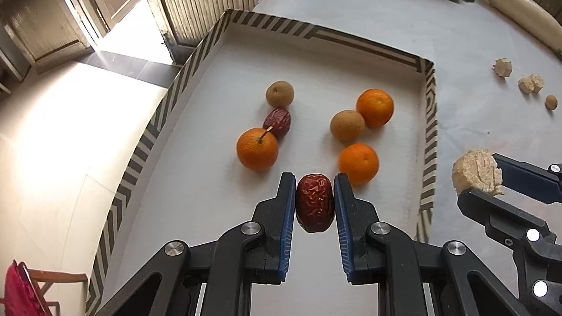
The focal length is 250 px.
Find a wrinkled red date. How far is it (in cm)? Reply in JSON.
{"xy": [314, 203], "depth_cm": 11.1}
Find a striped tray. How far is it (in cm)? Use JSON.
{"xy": [429, 117], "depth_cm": 21.0}
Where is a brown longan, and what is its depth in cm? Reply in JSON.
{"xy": [280, 93], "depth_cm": 20.9}
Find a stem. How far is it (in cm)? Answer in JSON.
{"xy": [265, 132], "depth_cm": 17.8}
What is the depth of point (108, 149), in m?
0.939
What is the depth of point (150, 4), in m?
0.868
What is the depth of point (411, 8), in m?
0.331
